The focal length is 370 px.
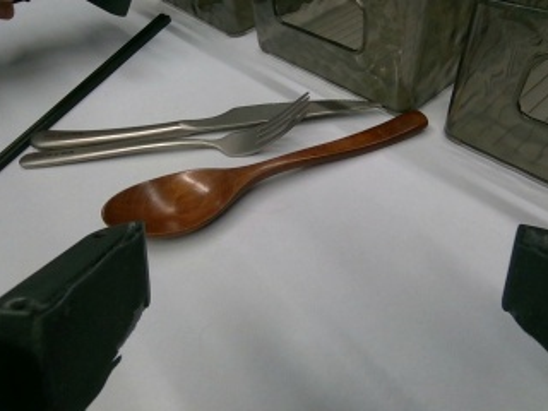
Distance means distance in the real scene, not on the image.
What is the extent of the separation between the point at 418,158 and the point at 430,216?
0.135ft

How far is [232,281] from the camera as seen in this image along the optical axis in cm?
16.8

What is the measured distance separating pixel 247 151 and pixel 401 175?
0.290 ft

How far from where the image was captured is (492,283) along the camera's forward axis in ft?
0.48

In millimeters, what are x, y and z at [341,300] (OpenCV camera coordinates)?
(28, 39, 154)

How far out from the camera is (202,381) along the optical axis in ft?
0.46

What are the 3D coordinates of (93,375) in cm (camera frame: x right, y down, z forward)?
(-3.1, 3.0, 6.5)

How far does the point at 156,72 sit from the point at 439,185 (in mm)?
237

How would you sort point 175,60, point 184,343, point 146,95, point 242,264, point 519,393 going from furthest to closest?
point 175,60, point 146,95, point 242,264, point 184,343, point 519,393

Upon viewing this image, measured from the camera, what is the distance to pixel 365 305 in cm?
15.0

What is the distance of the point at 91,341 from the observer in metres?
0.06

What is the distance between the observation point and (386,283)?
0.511ft

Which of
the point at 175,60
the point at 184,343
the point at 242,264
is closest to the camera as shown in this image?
the point at 184,343

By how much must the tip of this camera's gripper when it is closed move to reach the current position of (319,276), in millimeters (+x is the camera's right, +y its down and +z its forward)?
(7, 25, 51)

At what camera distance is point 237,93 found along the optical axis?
0.877ft

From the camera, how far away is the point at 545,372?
0.12 m

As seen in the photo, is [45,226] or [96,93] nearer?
[45,226]

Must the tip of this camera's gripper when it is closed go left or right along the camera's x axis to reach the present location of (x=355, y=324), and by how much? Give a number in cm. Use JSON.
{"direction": "right", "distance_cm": 1.9}

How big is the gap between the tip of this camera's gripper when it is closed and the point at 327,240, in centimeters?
6.4

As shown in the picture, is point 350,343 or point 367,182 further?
point 367,182

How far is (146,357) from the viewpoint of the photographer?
0.15m

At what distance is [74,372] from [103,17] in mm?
433

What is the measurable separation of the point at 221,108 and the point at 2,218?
147 mm

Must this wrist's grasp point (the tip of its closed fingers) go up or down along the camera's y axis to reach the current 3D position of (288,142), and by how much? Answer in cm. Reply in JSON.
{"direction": "up", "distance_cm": 4.4}

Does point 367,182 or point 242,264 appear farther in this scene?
point 367,182

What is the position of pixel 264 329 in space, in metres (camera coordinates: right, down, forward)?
(-0.004, 0.050, 0.151)
